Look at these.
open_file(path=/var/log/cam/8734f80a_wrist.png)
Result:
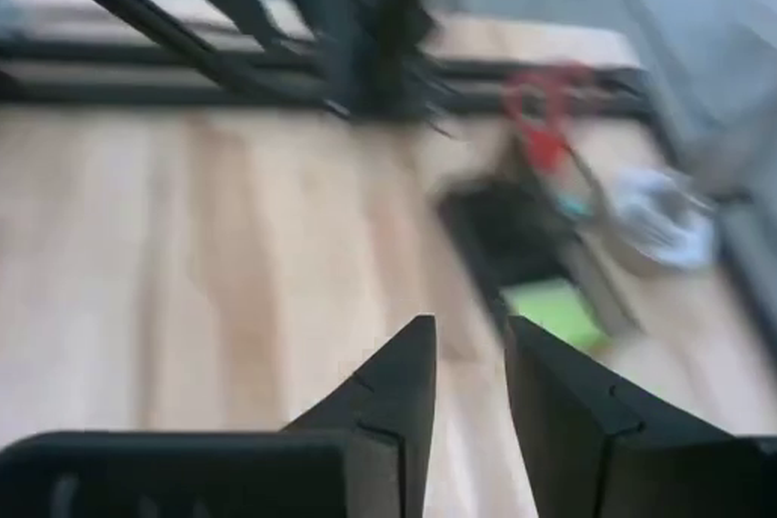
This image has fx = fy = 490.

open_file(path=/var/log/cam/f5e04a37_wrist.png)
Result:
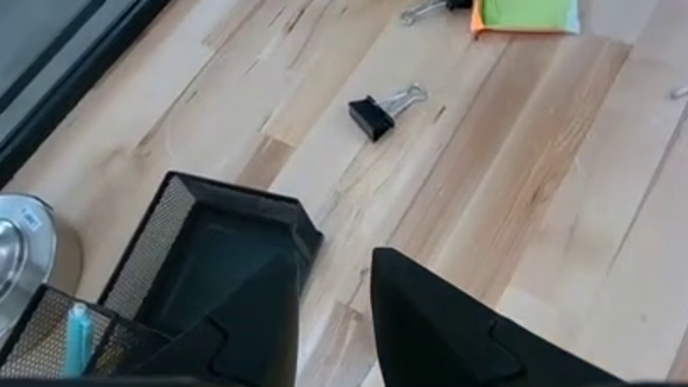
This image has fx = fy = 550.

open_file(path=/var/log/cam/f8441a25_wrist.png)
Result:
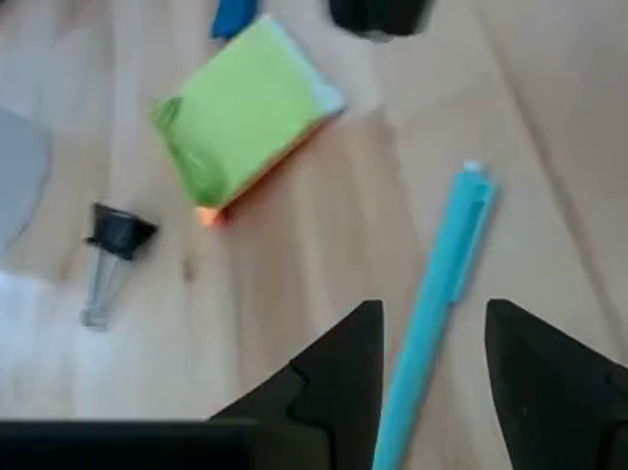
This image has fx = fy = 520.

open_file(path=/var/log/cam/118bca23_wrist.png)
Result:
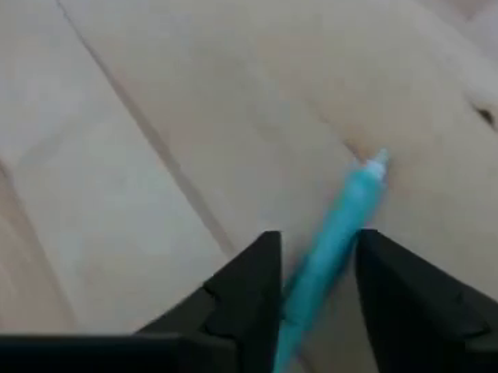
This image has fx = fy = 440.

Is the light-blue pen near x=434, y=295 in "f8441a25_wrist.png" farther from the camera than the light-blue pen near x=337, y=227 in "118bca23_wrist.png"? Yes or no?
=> Yes
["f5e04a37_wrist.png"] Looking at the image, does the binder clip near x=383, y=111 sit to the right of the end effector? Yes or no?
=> Yes
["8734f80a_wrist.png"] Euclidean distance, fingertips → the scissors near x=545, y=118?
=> 379 millimetres
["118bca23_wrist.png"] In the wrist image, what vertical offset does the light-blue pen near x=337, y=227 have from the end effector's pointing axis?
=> 17 millimetres up
